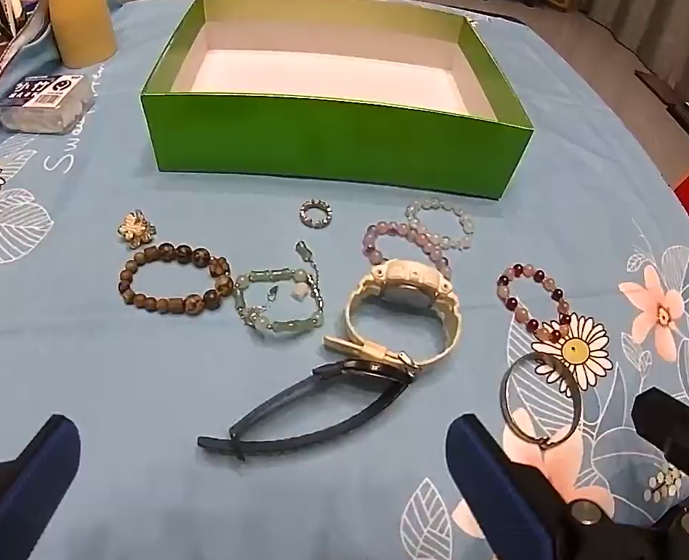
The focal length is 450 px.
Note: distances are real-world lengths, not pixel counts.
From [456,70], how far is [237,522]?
45.7 cm

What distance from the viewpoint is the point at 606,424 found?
253 millimetres

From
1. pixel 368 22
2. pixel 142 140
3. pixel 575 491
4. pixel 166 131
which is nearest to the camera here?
pixel 575 491

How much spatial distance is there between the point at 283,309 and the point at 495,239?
6.67 inches

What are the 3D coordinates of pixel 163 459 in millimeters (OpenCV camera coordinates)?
(-91, 94, 204)

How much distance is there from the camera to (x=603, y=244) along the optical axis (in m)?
0.345

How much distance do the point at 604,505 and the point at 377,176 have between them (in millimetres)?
280

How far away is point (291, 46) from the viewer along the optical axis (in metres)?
0.429

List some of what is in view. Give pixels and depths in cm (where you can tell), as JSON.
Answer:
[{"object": "yellow bottle", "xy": [78, 10], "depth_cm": 34.7}, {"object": "lilac beaded bracelet", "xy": [397, 242]}, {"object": "blue floral tablecloth", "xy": [128, 495], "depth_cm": 18.9}, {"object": "small flower brooch", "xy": [137, 227], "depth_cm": 26.8}, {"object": "pale clear beaded bracelet", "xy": [442, 221]}, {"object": "small ring", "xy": [317, 212]}]

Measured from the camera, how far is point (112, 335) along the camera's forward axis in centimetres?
23.6

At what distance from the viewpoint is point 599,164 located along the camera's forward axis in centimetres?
41.3

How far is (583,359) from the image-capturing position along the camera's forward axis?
0.910ft

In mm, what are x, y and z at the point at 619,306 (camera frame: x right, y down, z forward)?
(224, 20, 310)

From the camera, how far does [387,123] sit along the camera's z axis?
0.286 m

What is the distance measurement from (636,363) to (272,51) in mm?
450

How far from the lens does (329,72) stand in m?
0.418

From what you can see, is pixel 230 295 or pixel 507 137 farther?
pixel 507 137

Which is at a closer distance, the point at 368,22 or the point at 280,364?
the point at 280,364
